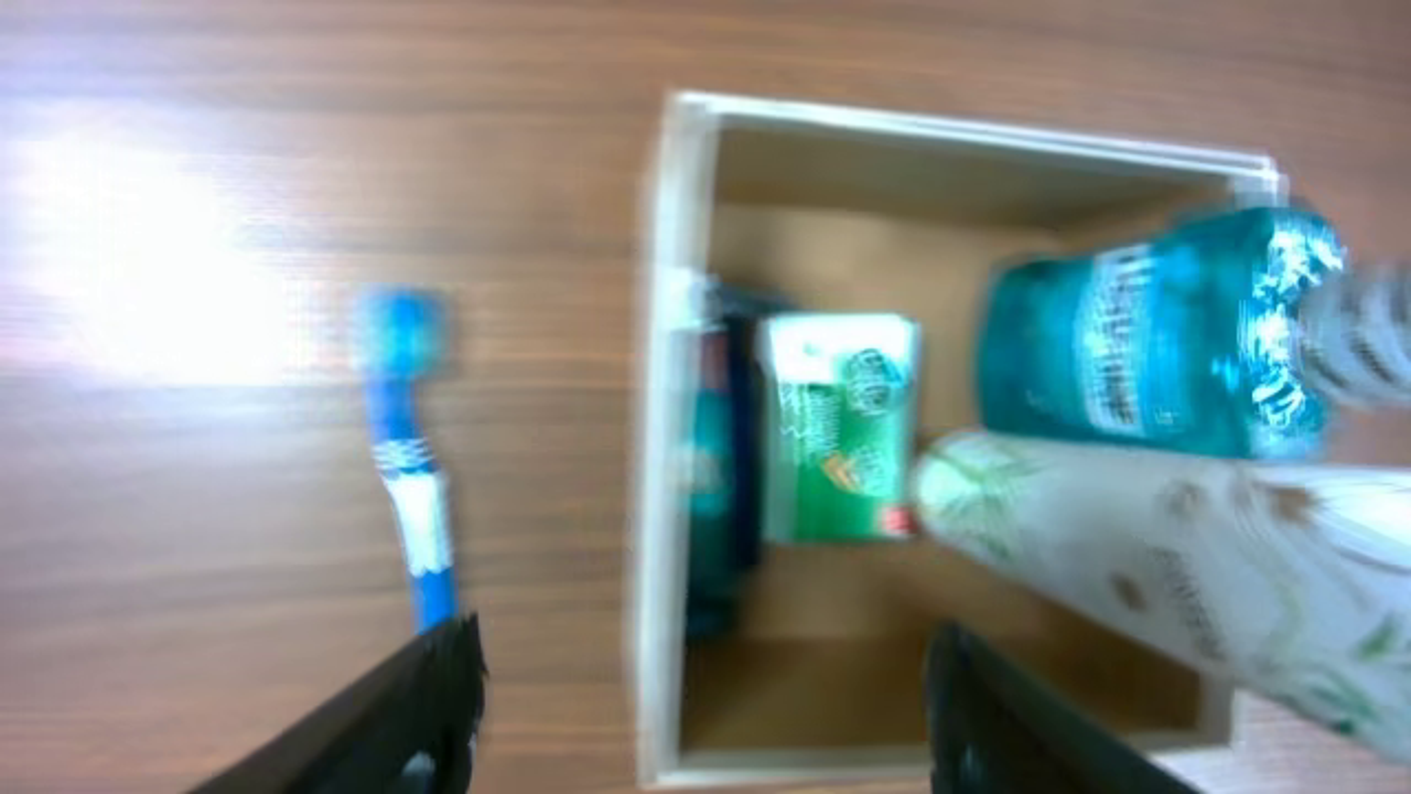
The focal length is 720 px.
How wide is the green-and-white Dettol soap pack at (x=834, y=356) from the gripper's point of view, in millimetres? 61 mm
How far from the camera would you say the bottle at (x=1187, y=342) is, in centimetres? 20 cm
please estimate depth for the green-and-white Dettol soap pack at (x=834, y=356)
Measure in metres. 0.28 m
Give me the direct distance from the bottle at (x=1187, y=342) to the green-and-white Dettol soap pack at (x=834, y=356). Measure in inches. 5 in
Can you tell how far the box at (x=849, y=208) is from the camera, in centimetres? 30 cm
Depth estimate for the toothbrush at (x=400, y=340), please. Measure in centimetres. 27 cm
